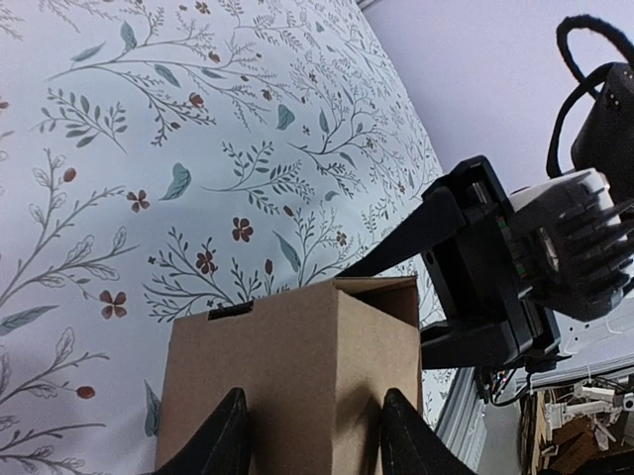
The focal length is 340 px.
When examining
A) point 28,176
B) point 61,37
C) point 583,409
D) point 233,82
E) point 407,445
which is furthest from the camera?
point 583,409

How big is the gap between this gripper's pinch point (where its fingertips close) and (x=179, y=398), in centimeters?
6.8

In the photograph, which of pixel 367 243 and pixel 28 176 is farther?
pixel 367 243

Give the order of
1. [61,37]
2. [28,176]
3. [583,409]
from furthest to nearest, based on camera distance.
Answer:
[583,409] > [61,37] > [28,176]

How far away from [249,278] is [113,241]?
0.084m

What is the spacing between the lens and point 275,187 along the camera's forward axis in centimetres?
24.2

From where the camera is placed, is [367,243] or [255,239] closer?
[255,239]

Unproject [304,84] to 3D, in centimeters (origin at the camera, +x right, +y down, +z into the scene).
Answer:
(-1.0, -15.0, 32.1)

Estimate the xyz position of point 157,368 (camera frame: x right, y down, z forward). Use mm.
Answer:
(-74, 64, 138)

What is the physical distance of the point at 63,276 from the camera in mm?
117

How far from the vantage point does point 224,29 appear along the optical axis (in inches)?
9.84

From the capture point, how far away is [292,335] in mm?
97

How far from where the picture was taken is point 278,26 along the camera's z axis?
32.3 centimetres

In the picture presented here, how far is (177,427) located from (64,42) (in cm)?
21.1

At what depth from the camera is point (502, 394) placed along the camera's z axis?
1.754ft

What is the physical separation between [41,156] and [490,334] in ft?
0.717

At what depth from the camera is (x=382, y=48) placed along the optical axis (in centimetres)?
62.3

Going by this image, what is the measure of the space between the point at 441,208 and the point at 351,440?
0.329ft

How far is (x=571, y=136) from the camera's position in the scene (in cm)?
51.5

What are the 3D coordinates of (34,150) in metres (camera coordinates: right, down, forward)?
(-0.131, -0.038, 0.117)

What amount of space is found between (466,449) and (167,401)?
42.8 cm

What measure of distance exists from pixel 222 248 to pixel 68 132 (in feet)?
0.354

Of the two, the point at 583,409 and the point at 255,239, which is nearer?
the point at 255,239

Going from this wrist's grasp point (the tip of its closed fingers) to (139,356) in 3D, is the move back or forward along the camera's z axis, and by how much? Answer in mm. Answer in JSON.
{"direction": "forward", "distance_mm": 41}

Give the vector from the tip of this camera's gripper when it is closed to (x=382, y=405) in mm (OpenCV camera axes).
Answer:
(21, 1, 2)

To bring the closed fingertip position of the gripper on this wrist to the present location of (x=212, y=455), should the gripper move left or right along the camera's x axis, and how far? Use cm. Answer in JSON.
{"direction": "left", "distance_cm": 2.2}

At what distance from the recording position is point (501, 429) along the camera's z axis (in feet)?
1.718
